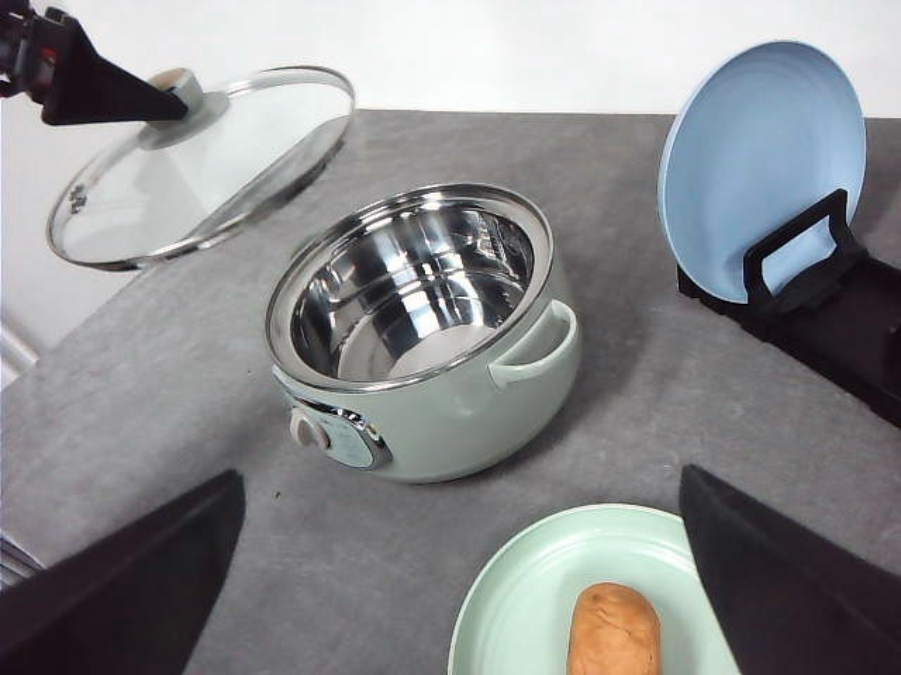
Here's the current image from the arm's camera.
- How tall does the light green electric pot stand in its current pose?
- 13.8 cm
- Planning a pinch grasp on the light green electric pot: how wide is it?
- 22.5 cm
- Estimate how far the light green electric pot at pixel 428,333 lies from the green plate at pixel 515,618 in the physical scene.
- 27.4 cm
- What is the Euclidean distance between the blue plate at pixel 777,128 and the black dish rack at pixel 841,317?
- 15.9 cm
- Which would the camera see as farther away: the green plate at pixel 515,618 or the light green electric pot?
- the light green electric pot
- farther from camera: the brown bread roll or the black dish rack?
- the black dish rack
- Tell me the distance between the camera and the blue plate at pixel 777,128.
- 51.3 cm
